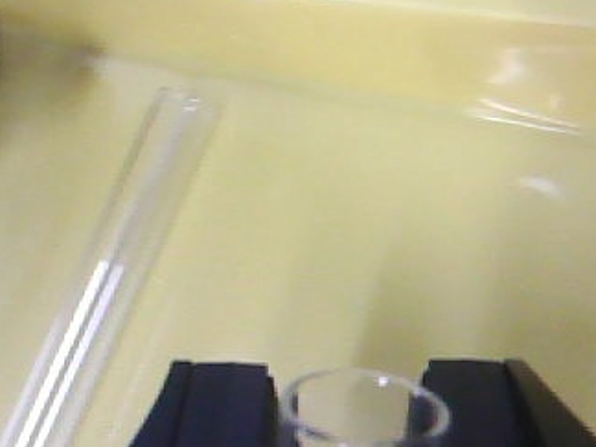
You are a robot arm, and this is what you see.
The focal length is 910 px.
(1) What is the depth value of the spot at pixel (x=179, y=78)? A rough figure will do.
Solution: Approximately 25cm.
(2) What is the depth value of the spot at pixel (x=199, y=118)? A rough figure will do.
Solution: Approximately 24cm.
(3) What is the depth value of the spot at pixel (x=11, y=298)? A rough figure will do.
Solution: Approximately 26cm.
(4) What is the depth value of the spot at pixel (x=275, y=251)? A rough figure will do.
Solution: Approximately 21cm.
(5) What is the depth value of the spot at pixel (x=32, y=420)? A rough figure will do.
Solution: Approximately 24cm.
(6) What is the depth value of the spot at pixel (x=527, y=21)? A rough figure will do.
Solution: Approximately 15cm.
